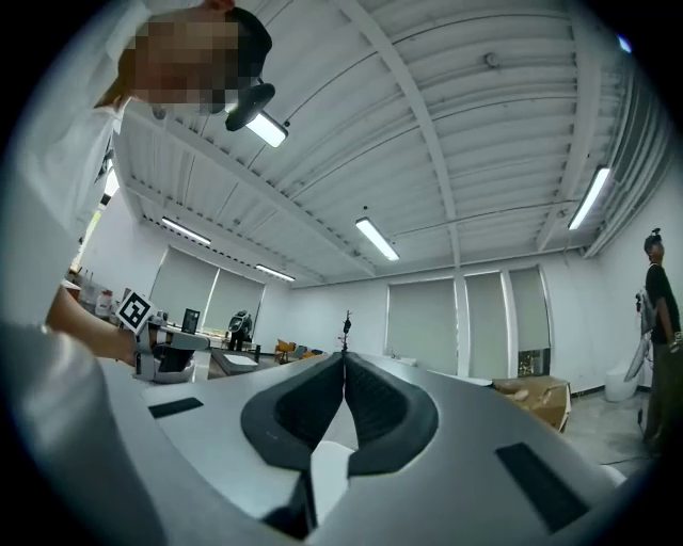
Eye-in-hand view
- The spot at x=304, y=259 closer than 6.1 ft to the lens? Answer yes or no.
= no
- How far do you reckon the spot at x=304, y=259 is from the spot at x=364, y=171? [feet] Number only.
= 9.9
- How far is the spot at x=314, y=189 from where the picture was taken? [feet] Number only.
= 6.7
